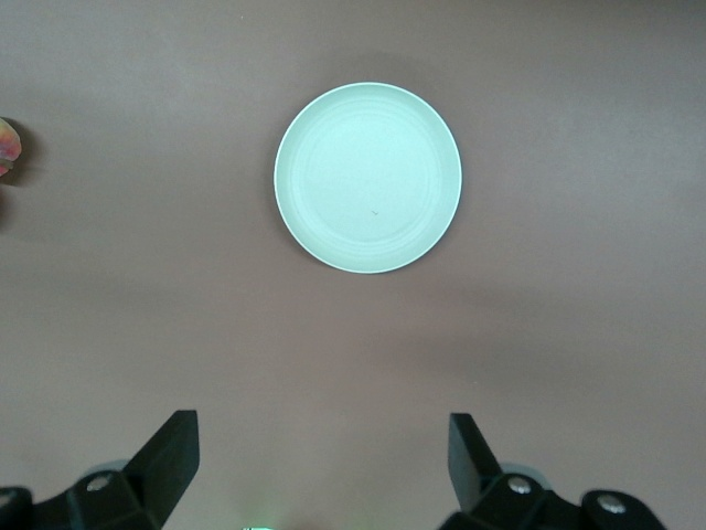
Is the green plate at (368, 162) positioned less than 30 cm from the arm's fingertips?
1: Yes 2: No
2
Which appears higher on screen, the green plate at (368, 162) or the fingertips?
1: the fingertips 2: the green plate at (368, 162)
2
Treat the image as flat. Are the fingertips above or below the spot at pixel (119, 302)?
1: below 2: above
1
